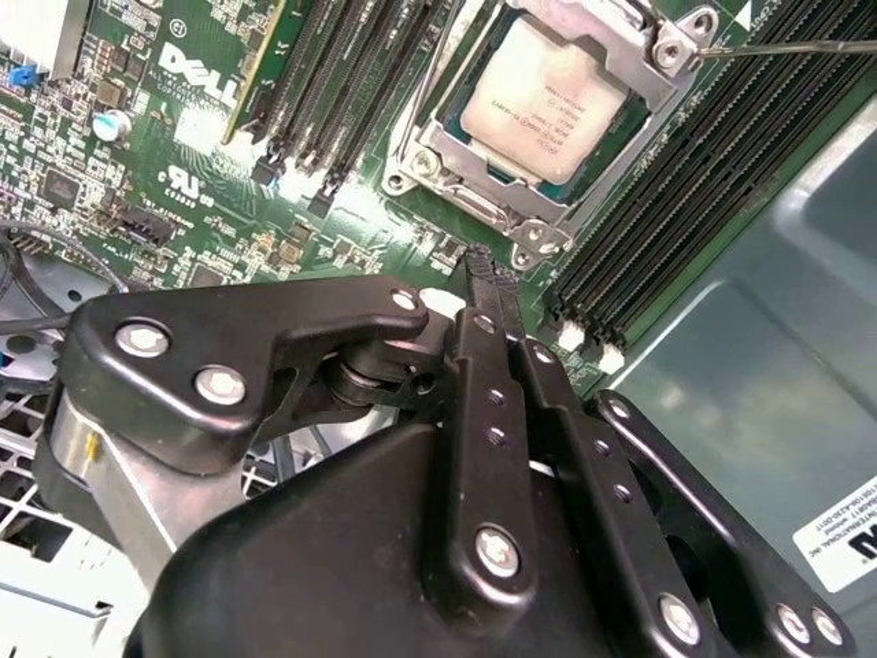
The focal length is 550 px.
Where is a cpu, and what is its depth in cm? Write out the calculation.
Location: (547, 100)
Endpoints: (485, 67), (599, 138)
Size in pixels = √((599 − 485)² + (138 − 67)²) = 134 px
True size ≈ 4.3 cm
Depth = focal length × true size / size in pixels = 550 × 4.3 / 134 = 17.6 cm
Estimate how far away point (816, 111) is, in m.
0.177
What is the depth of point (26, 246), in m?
0.202
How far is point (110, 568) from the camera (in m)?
0.180
